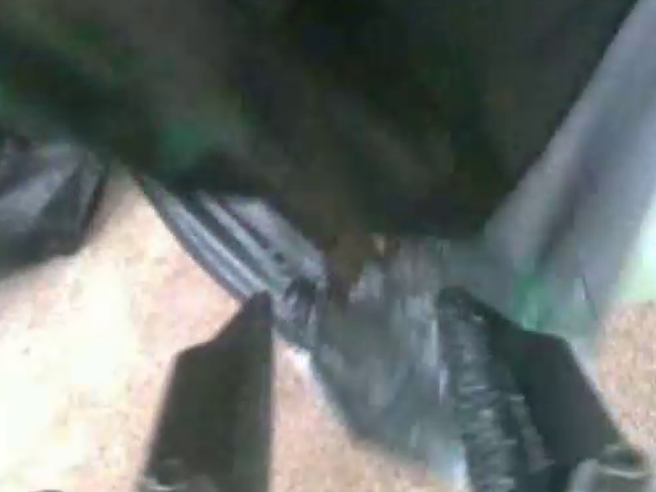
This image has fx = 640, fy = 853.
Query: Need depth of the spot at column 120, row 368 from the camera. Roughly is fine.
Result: Its depth is about 0.61 m.
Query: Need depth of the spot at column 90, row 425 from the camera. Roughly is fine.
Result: Its depth is about 0.58 m.
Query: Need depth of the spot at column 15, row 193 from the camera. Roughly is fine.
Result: Its depth is about 0.73 m.
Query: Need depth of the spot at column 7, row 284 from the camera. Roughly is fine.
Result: Its depth is about 0.75 m.
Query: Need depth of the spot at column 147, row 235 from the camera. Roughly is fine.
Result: Its depth is about 0.70 m.
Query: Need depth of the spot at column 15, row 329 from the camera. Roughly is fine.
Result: Its depth is about 0.70 m.
